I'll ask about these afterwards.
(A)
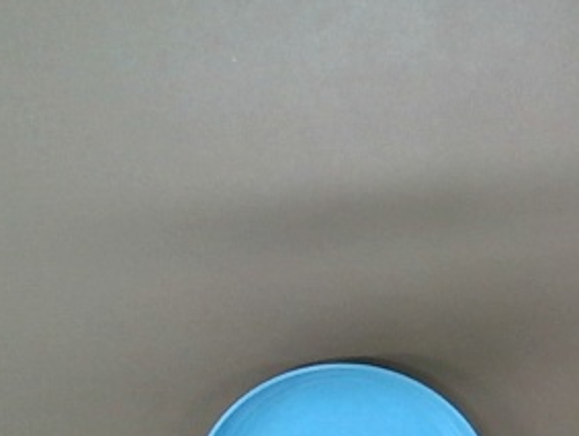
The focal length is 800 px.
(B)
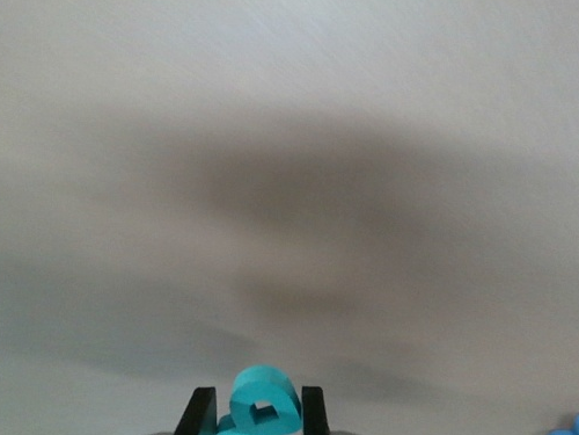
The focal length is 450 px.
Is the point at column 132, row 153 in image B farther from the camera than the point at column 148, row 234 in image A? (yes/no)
no
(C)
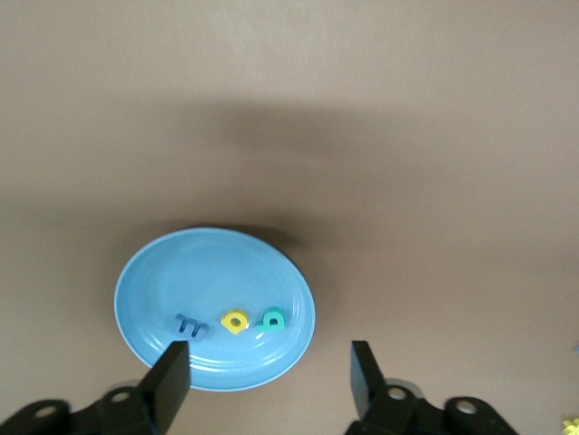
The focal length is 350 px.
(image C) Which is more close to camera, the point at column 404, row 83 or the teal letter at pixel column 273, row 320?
point at column 404, row 83
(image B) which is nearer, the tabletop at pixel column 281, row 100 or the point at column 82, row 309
tabletop at pixel column 281, row 100
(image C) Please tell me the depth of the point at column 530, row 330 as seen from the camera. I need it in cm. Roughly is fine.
40
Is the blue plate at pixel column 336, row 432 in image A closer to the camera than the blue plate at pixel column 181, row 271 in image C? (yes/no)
no
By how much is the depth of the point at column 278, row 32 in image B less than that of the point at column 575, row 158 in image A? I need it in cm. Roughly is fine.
33
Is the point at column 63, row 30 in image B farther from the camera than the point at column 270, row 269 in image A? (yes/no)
no
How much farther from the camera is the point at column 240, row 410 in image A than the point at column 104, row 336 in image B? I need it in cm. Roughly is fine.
33
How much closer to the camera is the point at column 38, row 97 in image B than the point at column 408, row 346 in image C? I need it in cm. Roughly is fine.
25
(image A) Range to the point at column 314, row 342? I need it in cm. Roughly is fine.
51
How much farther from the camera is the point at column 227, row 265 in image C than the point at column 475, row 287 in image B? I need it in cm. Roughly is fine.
18
